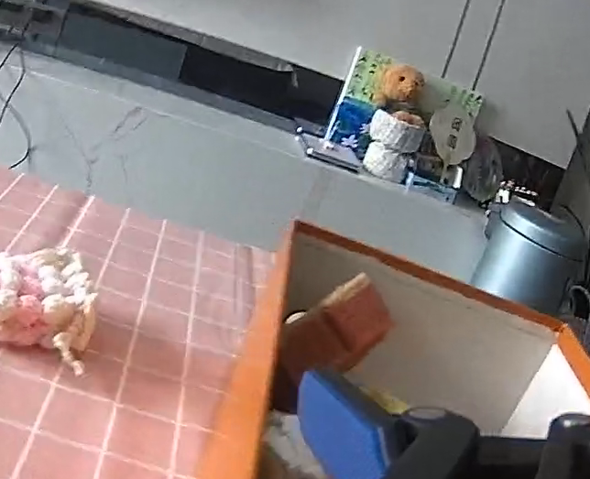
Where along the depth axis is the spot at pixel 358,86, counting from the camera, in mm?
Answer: Depth: 1843 mm.
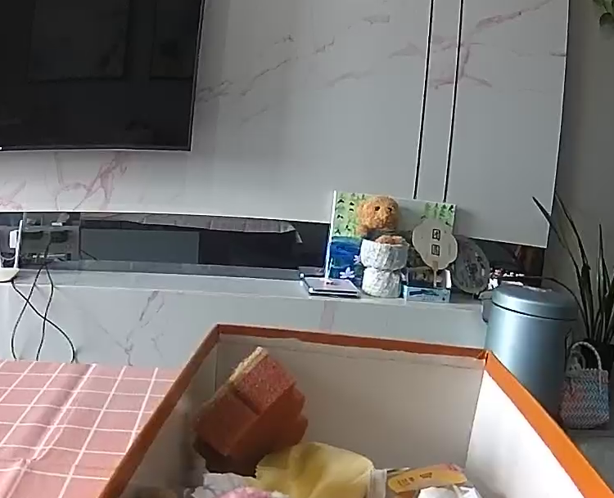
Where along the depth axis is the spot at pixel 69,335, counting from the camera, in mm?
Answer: Depth: 1635 mm.
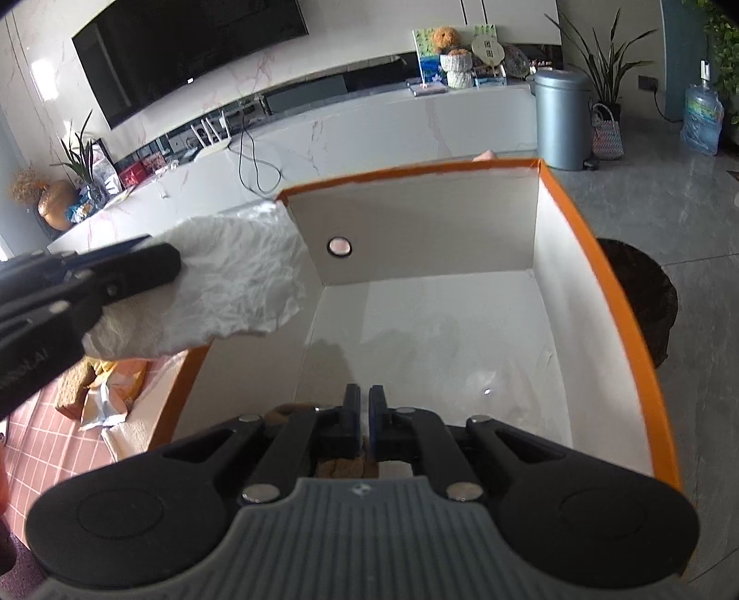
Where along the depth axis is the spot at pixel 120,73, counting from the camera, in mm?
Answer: Depth: 1106 mm.
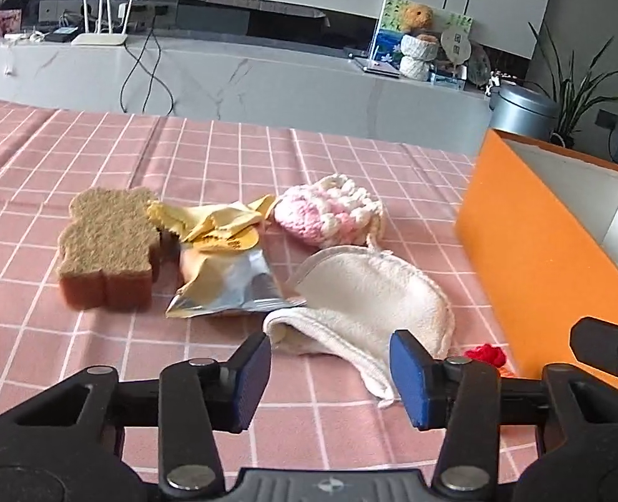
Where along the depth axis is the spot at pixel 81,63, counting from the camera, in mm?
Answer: Depth: 1389 mm.
